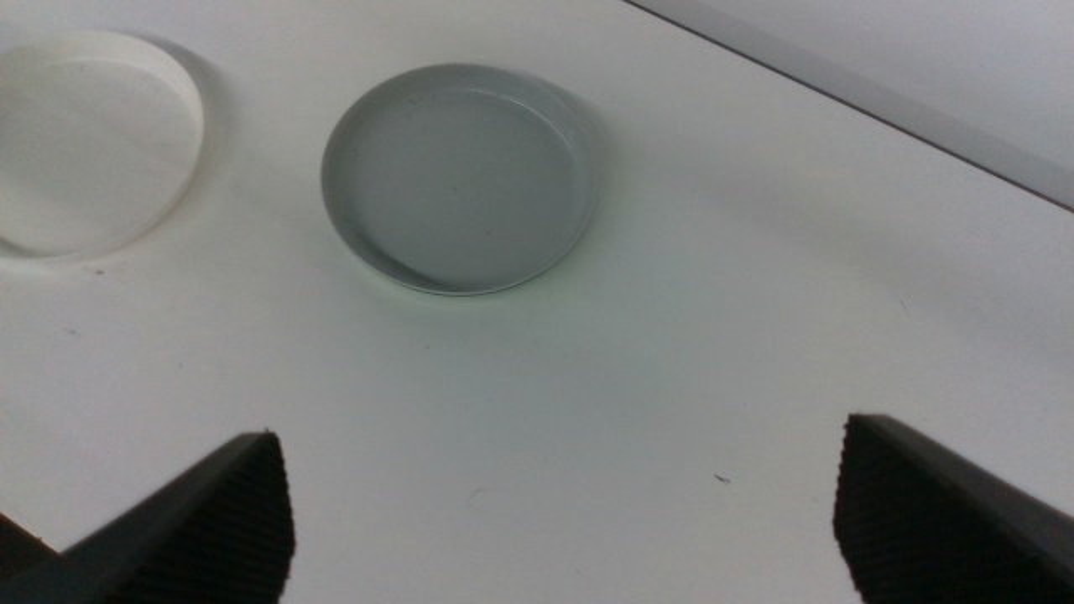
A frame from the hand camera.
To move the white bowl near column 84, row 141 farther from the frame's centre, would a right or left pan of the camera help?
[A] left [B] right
B
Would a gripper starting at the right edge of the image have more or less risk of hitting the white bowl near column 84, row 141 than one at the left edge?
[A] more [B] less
B
